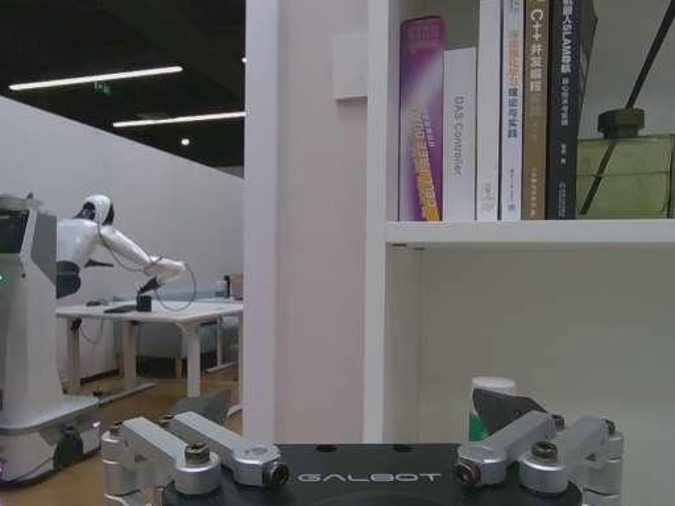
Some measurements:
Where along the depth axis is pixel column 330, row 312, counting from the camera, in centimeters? 72.5 centimeters
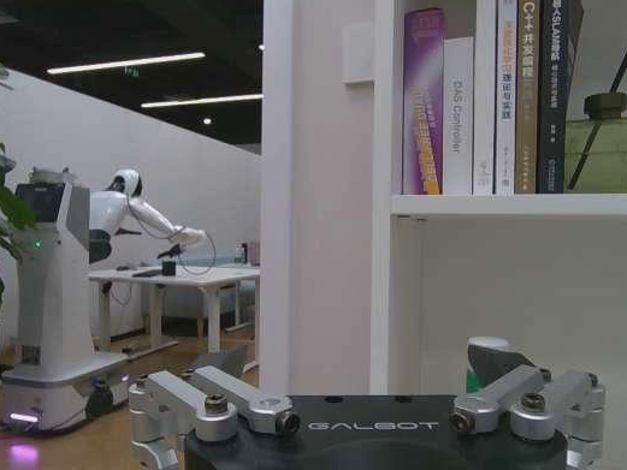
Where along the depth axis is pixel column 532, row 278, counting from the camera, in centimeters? 62.3 centimeters
